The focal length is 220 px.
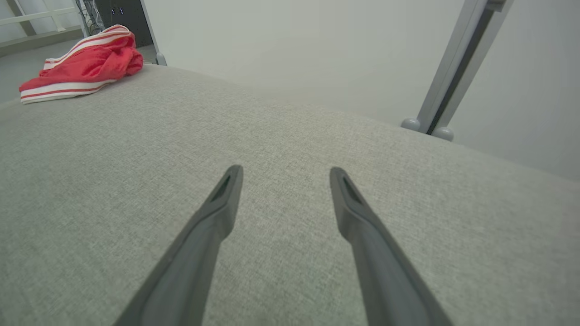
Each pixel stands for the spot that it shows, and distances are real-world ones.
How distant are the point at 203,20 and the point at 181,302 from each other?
83.1 centimetres

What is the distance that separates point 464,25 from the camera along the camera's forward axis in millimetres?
377

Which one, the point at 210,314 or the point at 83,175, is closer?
the point at 210,314

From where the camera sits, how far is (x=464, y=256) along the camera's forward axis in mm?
130

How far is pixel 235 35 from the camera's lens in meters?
0.655

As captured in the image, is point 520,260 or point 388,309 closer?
point 388,309

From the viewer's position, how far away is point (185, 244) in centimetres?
6.6

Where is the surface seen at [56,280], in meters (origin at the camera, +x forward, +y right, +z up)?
(0.117, -0.132, -0.068)

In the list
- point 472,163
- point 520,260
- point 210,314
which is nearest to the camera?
point 210,314

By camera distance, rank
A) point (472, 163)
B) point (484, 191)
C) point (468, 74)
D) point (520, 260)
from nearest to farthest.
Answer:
point (520, 260)
point (484, 191)
point (472, 163)
point (468, 74)

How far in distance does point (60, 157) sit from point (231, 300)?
21.5 cm

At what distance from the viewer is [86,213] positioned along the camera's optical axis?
0.492ft

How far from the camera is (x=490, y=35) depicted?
1.189 ft

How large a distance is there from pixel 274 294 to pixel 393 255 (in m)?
0.075

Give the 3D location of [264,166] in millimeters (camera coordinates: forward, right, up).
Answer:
(188, -20, -6)

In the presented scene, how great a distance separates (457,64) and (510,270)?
43.8 centimetres

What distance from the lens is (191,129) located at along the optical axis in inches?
9.12

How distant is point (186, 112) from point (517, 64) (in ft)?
1.776

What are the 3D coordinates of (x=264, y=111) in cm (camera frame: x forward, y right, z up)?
(27.7, -3.0, 6.2)

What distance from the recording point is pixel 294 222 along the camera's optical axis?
0.146 meters

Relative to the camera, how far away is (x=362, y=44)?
1.584 feet

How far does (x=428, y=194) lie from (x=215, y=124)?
0.214m

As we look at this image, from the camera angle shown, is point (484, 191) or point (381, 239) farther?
point (484, 191)
